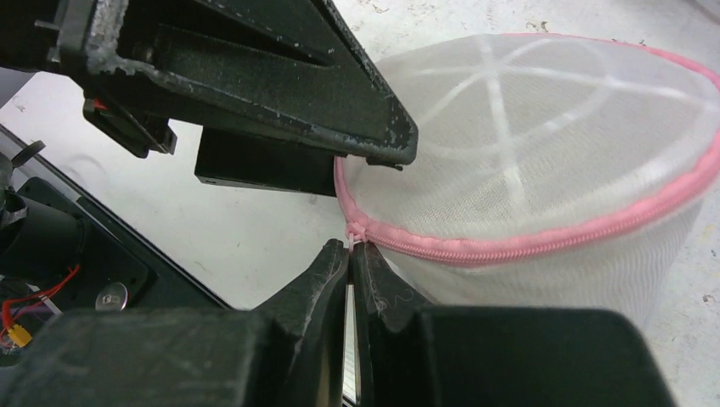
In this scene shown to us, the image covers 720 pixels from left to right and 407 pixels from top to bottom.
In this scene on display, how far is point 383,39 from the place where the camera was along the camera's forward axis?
365 mm

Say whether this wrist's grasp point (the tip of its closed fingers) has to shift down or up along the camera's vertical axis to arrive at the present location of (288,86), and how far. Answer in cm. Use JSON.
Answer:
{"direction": "up", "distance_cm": 5.0}

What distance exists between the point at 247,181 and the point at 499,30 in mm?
290

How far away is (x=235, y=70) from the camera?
9.7cm

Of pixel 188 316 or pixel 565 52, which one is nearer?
pixel 188 316

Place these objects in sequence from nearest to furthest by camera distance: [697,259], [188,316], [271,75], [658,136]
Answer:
1. [188,316]
2. [271,75]
3. [658,136]
4. [697,259]

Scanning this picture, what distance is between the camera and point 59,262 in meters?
0.313

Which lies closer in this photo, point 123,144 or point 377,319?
point 377,319

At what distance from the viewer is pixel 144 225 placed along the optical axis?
0.340 metres

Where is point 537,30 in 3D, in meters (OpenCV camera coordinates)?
(0.164, -0.157, 0.331)

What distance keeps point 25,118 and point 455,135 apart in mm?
530

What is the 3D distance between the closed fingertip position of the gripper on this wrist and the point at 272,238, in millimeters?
171

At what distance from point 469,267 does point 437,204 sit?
2.5cm

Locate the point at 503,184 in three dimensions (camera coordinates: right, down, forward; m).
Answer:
(0.052, -0.007, 0.130)

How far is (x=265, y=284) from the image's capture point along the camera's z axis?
11.52 inches

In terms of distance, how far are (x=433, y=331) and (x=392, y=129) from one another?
82 millimetres

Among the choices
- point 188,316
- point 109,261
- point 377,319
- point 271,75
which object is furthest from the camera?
point 109,261

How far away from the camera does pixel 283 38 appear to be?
0.321 feet

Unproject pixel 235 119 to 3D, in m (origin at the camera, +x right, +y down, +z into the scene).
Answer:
(-0.032, -0.022, 0.096)

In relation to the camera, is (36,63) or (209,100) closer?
(209,100)

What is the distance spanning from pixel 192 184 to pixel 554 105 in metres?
0.312

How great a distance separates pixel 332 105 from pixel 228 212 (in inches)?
9.79

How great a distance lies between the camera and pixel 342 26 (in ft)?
0.348

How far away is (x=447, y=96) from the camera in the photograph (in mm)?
149

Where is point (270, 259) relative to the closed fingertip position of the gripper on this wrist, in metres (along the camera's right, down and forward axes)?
(-0.068, 0.027, 0.151)

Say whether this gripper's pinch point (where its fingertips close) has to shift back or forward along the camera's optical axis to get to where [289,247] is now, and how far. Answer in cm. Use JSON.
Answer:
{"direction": "forward", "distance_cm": 15.1}

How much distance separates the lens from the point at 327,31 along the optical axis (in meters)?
0.105
